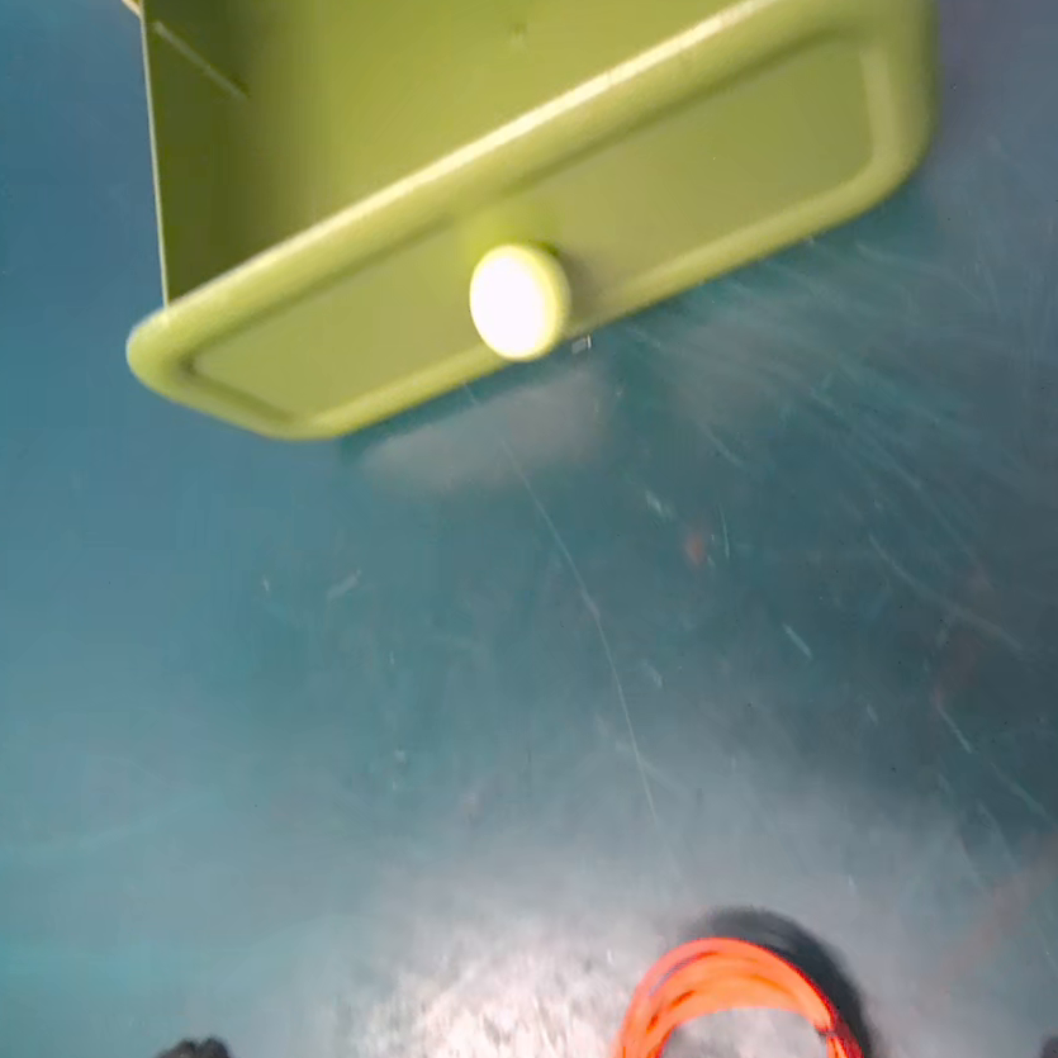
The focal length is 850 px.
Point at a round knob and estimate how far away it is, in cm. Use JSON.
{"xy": [518, 278], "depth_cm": 19.7}
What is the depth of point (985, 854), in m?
0.186
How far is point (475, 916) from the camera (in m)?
0.230
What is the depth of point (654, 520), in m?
0.227
